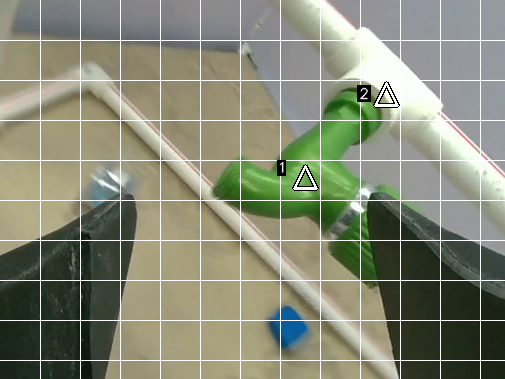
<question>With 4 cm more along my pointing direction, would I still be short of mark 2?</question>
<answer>Yes</answer>
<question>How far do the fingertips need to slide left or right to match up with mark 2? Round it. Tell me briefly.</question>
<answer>Roughly 7 cm to the right.</answer>
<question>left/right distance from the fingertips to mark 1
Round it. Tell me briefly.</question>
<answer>From here, 2 cm to the right.</answer>
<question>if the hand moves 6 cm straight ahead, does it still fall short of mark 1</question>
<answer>No</answer>
